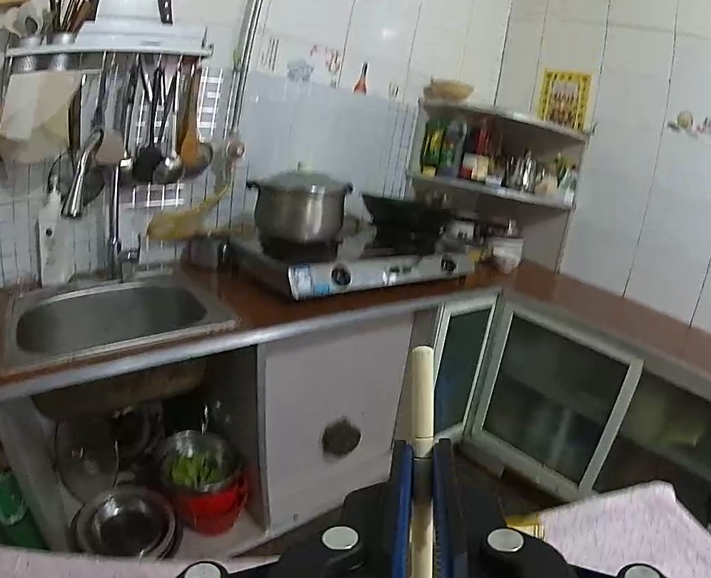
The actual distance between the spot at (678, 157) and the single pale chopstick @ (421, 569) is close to 6.2 ft.
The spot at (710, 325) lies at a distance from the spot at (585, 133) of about 3.2 ft.
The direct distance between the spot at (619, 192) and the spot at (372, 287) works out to 4.0 ft.
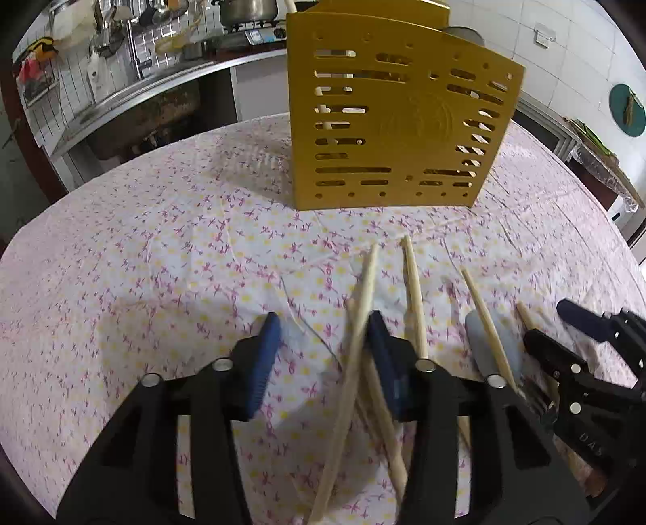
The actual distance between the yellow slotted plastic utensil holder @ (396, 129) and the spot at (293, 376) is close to 0.5 ft.
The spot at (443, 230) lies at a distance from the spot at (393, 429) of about 0.4 ft.
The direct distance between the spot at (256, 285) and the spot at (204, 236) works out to 0.2 ft.
